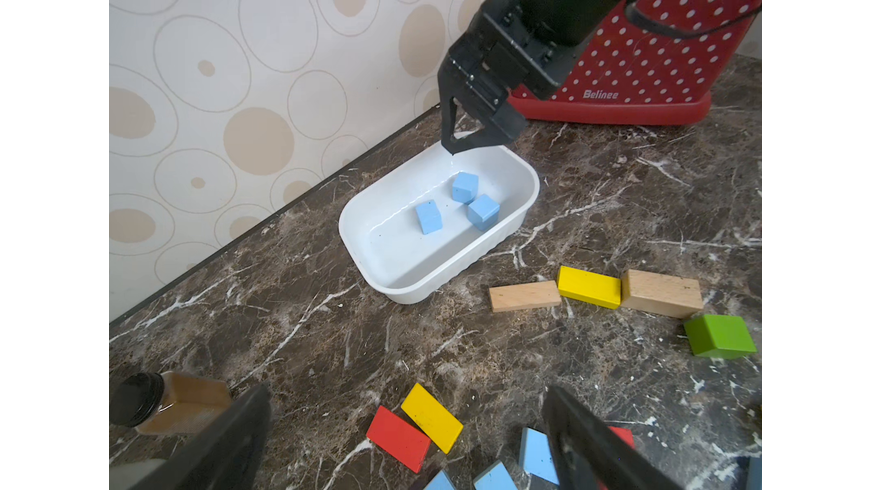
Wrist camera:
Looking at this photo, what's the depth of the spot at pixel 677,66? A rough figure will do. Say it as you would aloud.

thirty-eight centimetres

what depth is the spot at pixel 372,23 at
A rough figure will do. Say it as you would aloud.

forty-three centimetres

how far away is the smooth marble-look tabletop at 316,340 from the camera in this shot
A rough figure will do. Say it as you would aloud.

thirty-four centimetres

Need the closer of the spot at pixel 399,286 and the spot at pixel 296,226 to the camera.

the spot at pixel 399,286

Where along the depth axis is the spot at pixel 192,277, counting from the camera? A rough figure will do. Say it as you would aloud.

forty-two centimetres

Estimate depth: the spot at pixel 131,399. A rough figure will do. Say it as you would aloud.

twenty-two centimetres

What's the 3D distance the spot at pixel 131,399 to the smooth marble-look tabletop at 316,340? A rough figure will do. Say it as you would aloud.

seventeen centimetres

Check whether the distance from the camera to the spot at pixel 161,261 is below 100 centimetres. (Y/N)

Y

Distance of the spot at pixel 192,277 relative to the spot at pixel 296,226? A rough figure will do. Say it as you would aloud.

nineteen centimetres

